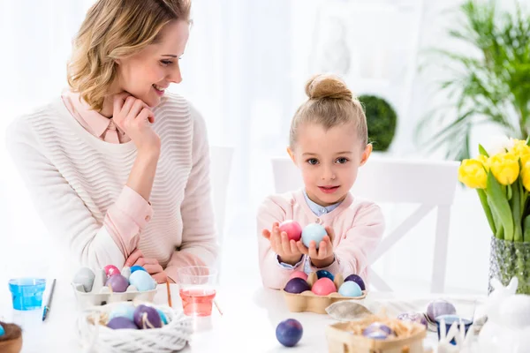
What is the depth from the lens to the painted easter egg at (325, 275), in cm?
159.8
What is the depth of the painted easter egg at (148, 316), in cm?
123.1
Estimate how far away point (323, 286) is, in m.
1.52
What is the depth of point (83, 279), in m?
1.49
